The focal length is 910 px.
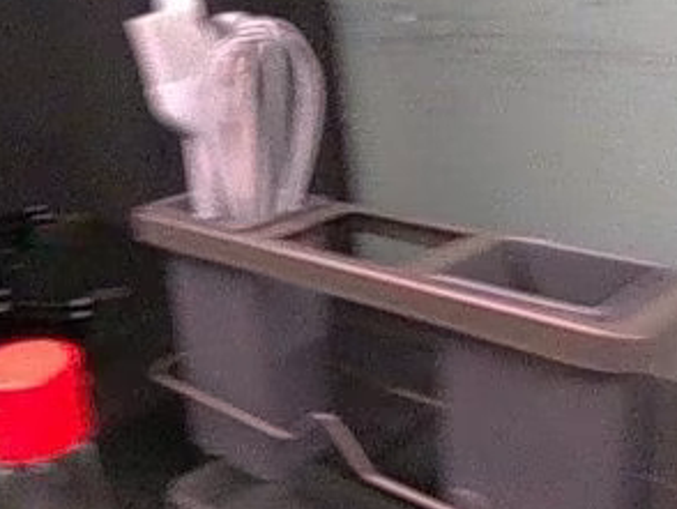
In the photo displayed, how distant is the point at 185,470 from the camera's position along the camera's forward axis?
0.502 meters

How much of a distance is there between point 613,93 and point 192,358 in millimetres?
585

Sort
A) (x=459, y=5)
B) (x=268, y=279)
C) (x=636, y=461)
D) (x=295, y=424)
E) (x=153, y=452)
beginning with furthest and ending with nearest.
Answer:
(x=459, y=5)
(x=153, y=452)
(x=295, y=424)
(x=268, y=279)
(x=636, y=461)

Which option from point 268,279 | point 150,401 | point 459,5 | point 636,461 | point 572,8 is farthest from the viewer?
point 459,5

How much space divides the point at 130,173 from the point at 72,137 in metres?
0.079

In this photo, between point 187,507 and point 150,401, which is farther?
point 150,401

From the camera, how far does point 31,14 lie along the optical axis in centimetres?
88.9

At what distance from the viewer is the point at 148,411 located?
1.864ft

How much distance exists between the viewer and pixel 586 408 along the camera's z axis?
0.277 m

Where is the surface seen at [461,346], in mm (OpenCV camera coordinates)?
(40, 30, 302)

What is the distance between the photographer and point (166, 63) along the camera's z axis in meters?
0.374

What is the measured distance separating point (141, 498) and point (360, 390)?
174 millimetres

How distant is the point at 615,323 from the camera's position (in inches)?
10.36

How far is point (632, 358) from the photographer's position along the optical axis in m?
0.257

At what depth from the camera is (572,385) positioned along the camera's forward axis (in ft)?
0.908

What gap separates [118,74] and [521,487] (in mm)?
766

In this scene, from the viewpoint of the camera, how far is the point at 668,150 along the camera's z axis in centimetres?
84.4

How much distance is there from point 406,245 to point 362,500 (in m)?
0.144

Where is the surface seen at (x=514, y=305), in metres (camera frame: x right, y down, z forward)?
(0.053, 0.015, 0.279)

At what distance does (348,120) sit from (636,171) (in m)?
0.347

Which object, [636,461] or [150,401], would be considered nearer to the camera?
[636,461]

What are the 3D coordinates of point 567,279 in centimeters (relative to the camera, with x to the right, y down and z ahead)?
(7.9, 0.9, 32.1)

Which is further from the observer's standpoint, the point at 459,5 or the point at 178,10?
the point at 459,5
